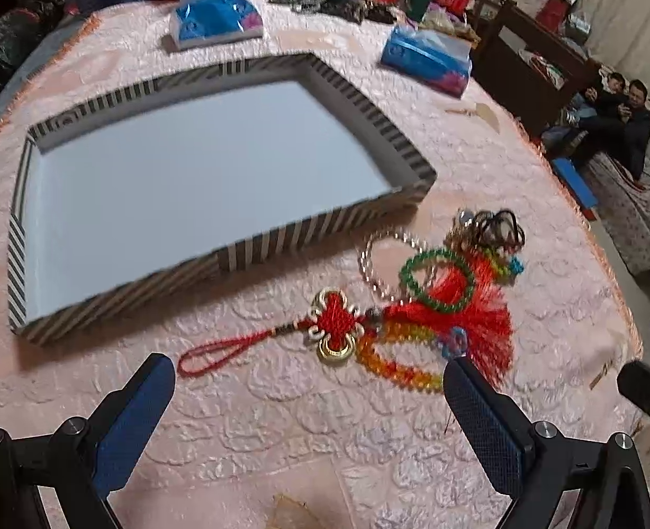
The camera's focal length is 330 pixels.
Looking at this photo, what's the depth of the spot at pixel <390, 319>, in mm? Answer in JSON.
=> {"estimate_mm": 216}
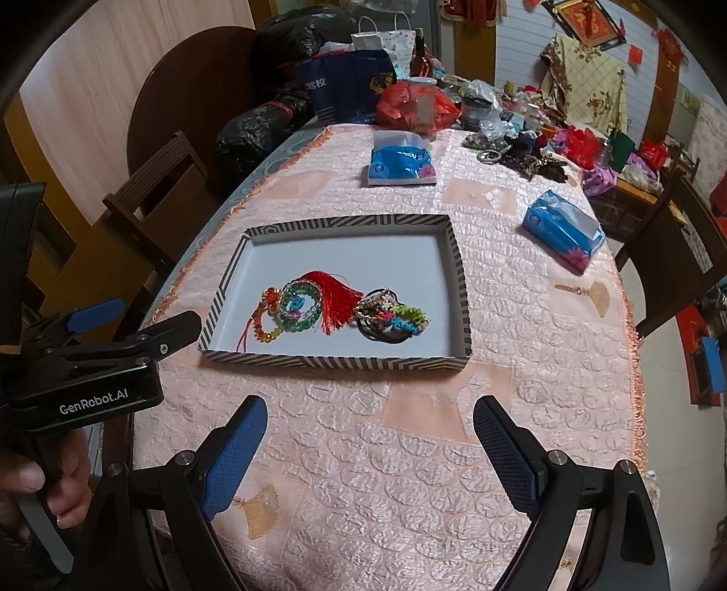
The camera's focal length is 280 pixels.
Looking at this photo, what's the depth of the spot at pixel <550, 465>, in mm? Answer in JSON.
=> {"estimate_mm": 66}
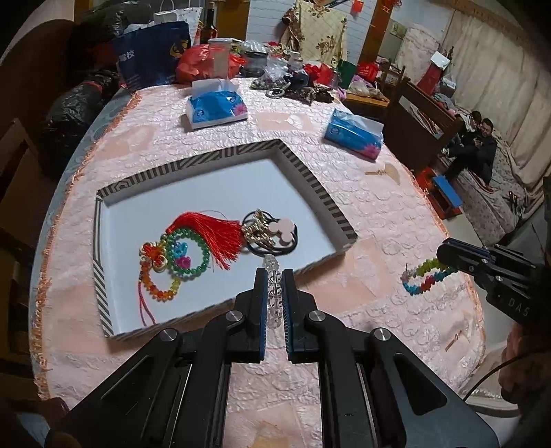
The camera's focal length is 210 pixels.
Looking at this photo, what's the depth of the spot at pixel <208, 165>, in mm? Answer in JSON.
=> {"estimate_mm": 334}
